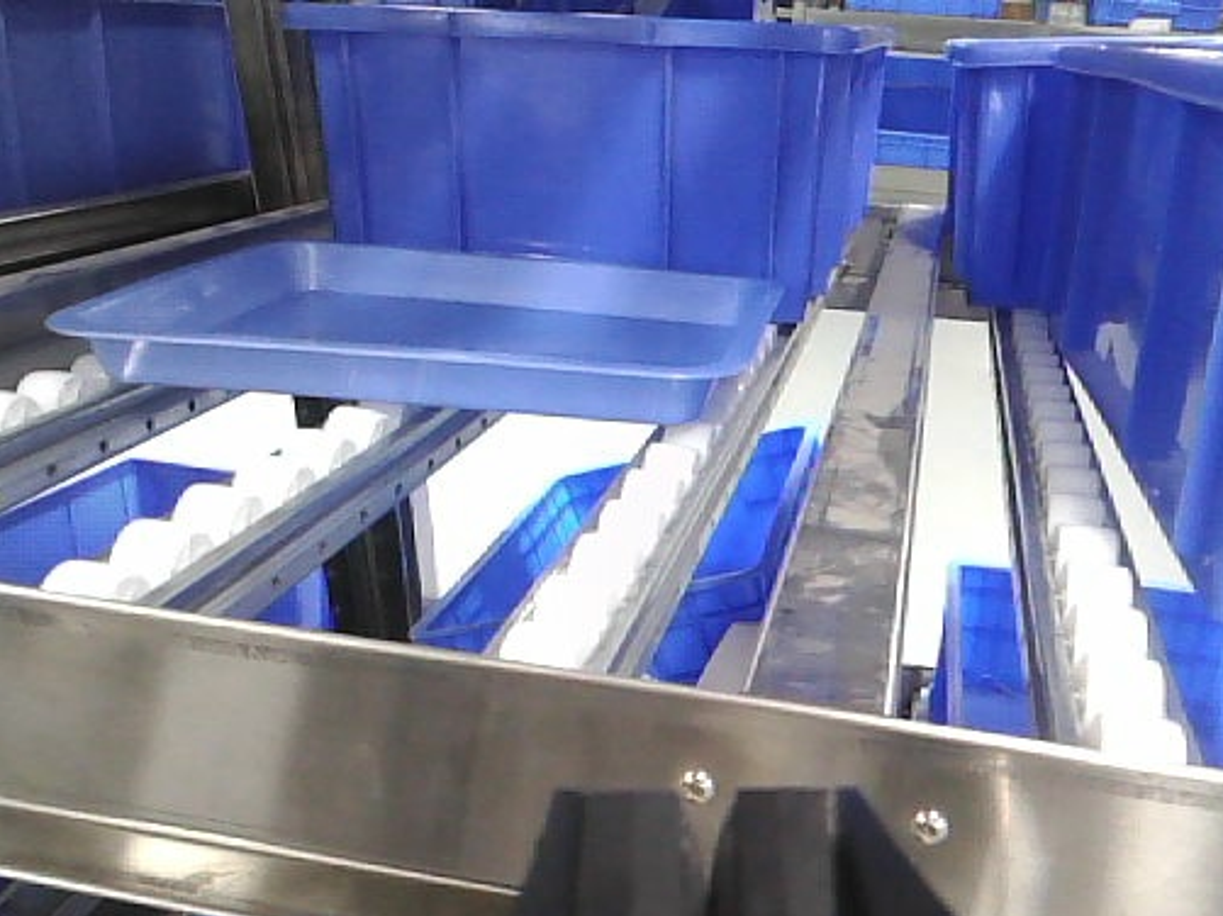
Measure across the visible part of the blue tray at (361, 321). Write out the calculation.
Real size ≈ 30.6 cm
Edges: (92, 301), (753, 352)
Size in the image = √((753 - 92)² + (352 - 301)²) = 663 px
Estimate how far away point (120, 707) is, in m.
0.322
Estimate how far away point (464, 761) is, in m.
0.305
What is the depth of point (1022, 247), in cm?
79.2
